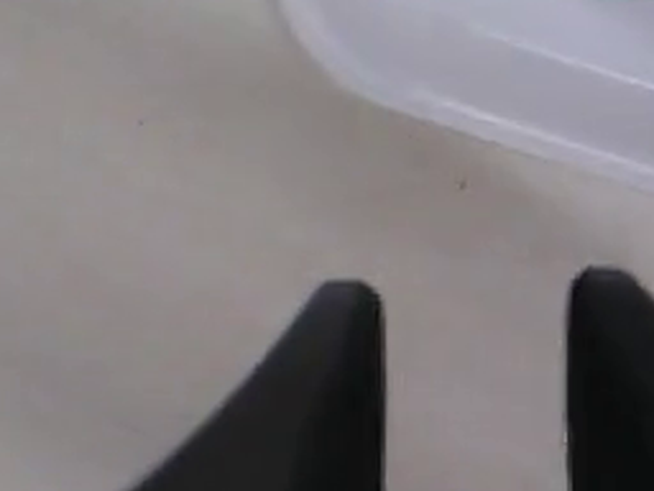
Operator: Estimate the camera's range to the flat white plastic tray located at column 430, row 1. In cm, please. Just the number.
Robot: 25
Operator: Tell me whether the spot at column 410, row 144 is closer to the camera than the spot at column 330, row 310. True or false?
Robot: False
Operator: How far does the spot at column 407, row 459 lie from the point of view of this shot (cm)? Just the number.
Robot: 27
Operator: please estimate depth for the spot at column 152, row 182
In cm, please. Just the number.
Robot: 26
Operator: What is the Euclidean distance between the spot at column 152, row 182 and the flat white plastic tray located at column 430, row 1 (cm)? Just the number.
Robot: 7
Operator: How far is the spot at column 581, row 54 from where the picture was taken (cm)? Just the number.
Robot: 25
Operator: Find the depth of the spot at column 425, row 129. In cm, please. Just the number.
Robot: 26
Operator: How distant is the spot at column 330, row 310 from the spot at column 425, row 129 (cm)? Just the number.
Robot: 15
